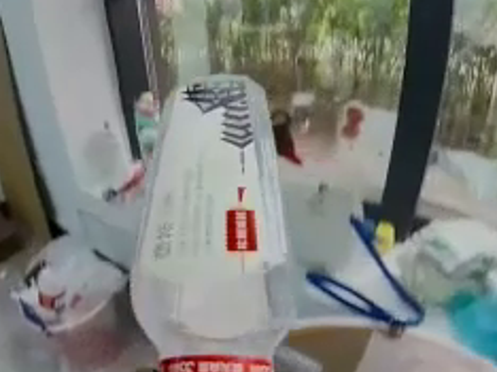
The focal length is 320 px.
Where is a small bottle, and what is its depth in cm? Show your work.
Location: (211, 290)
Edge pixels: (136, 313), (294, 313)
Span in pixels = 294 - 136 = 158 px
Actual span ≈ 5.6 cm
Distance from the camera = focal length * actual span / span in pixels = 320 * 5.6 / 158 = 11.3 cm
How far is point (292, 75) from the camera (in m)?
0.805
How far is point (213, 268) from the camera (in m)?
0.109
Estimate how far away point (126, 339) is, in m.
0.875
